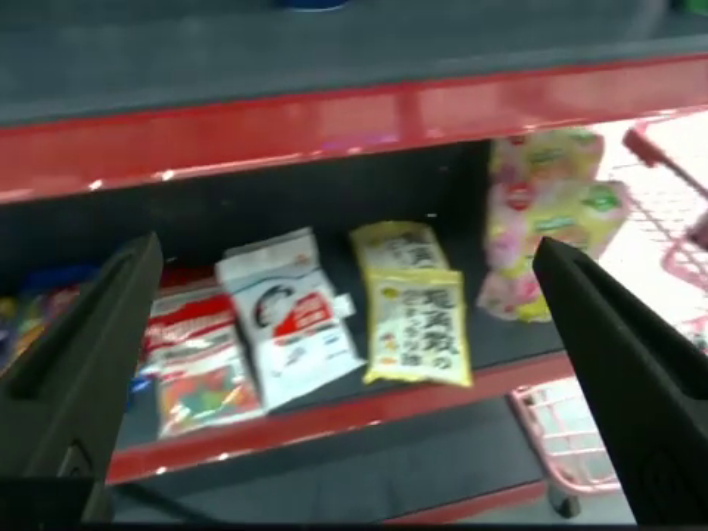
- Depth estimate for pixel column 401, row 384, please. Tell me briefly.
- Estimated at 24.6 in.
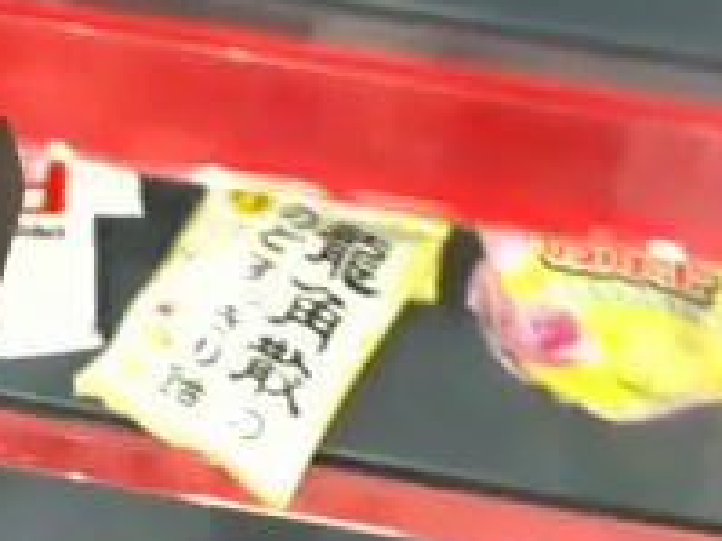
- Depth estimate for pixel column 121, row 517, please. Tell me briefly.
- Estimated at 40.4 in.
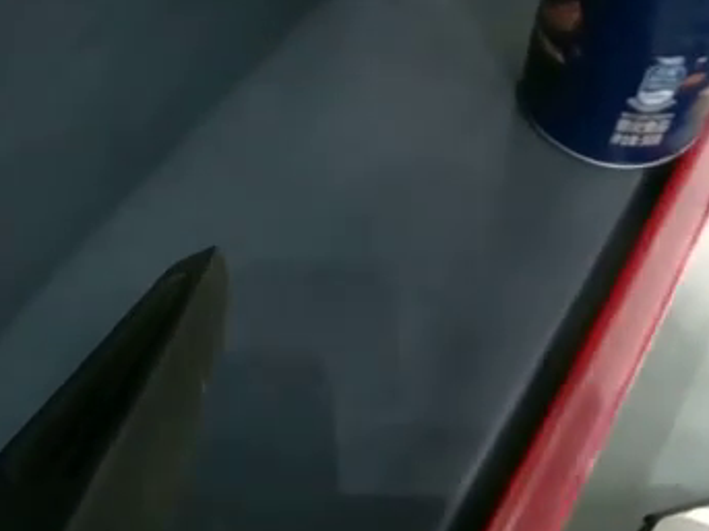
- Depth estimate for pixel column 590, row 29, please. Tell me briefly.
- Estimated at 7.6 in.
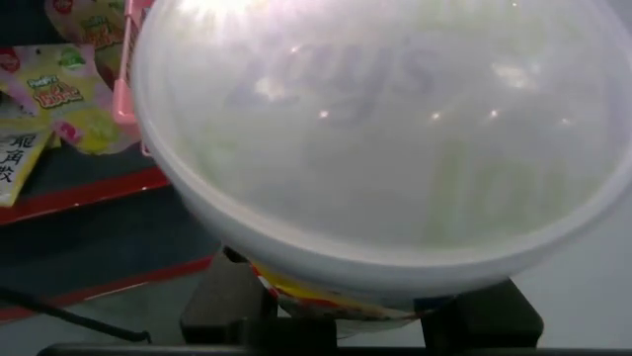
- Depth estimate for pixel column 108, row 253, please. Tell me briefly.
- Estimated at 37.3 in.
